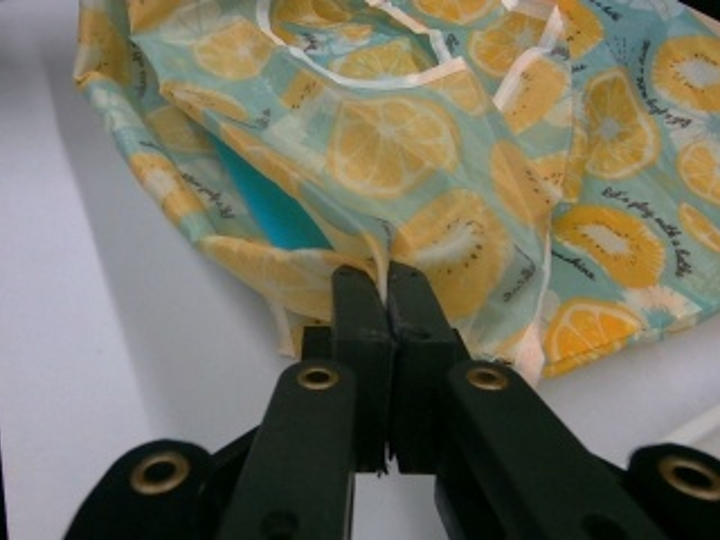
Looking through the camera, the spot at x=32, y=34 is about 315mm away.
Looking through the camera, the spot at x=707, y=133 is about 239mm away.
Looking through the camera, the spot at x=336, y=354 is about 80mm away.
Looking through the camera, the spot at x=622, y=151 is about 236mm away.
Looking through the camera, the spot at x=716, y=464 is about 58mm away.
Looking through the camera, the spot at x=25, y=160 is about 241mm away.
